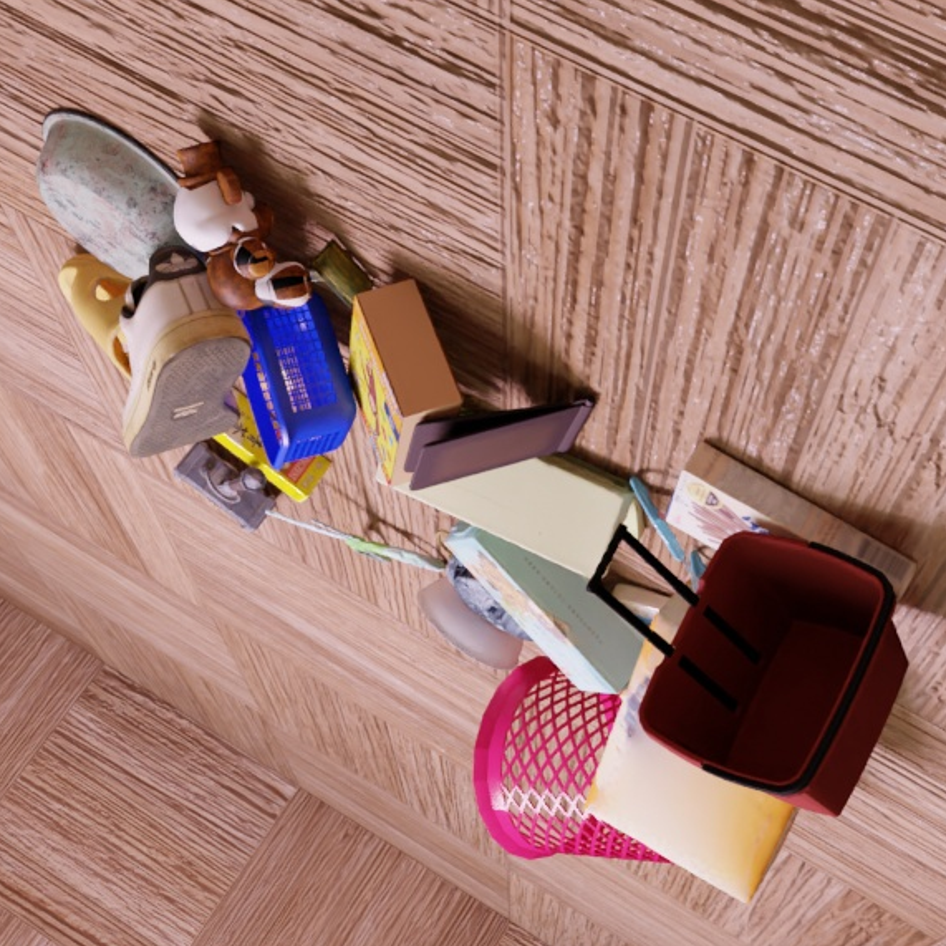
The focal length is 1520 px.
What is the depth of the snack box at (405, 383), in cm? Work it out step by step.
Opposite edges: (354, 297), (412, 481)
True size ~ 12.7 cm
Size in the image = sqrt((412 - 354)**2 + (481 - 297)**2) = 193 px
Distance = focal length * true size / size in the image = 1520 * 12.7 / 193 = 100.0 cm
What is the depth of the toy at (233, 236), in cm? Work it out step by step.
Opposite edges: (179, 149), (294, 308)
True size ~ 12.5 cm
Size in the image = sqrt((294 - 179)**2 + (308 - 149)**2) = 196 px
Distance = focal length * true size / size in the image = 1520 * 12.5 / 196 = 96.9 cm
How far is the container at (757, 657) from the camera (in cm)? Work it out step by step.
Opposite edges: (643, 629), (879, 736)
True size ~ 15.0 cm
Size in the image = sqrt((879 - 643)**2 + (736 - 629)**2) = 259 px
Distance = focal length * true size / size in the image = 1520 * 15.0 / 259 = 88.0 cm
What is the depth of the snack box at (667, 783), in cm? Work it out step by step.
Opposite edges: (687, 608), (587, 798)
True size ~ 15.7 cm
Size in the image = sqrt((687 - 587)**2 + (798 - 608)**2) = 215 px
Distance = focal length * true size / size in the image = 1520 * 15.7 / 215 = 111.0 cm
